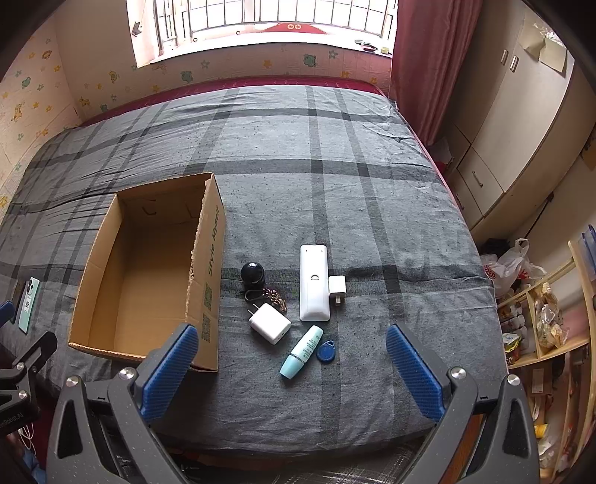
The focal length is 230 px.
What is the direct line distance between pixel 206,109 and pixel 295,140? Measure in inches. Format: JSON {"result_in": 16.0}
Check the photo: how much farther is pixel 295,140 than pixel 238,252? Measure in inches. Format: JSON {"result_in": 7.0}
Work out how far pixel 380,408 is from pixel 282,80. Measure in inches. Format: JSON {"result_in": 52.3}
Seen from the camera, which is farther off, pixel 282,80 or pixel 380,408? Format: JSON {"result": "pixel 282,80"}
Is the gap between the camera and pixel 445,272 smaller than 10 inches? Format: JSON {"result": false}
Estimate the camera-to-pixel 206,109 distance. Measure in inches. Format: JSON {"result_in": 26.6}
